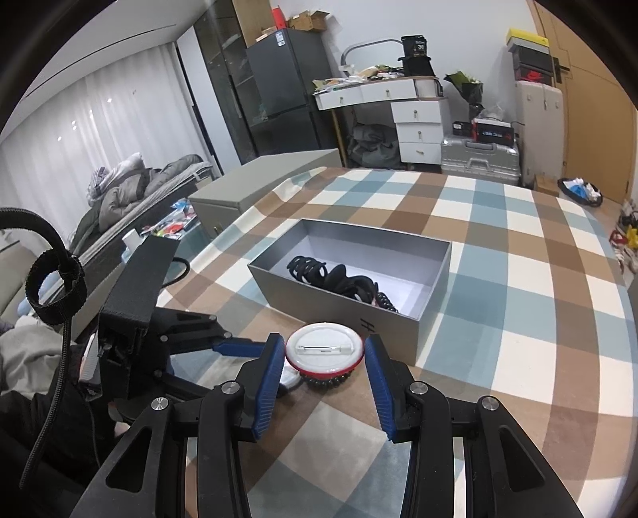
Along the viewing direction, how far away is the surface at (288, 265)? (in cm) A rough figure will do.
~27 cm
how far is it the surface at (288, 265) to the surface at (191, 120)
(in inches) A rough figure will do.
~138 in
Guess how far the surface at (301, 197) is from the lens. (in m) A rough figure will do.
~0.53 m
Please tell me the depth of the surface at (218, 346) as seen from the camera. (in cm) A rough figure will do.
~21 cm
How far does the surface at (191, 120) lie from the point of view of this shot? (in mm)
~2454 mm
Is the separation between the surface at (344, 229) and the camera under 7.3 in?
no
